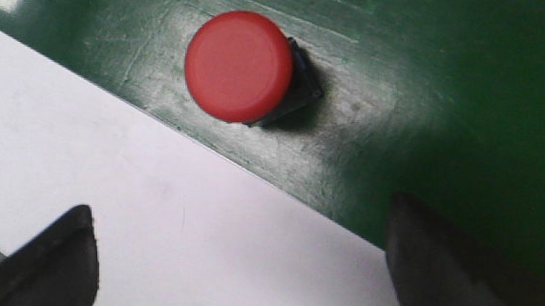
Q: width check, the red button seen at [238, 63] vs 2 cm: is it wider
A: yep
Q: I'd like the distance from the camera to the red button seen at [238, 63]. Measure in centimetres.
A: 15.2 cm
